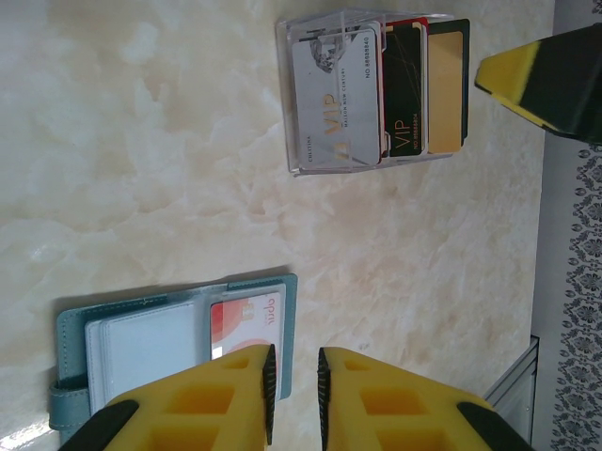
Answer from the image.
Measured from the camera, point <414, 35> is 249 mm away.
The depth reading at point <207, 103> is 229 mm.
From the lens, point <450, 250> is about 441 mm away.
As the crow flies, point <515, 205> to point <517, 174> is 46 mm.
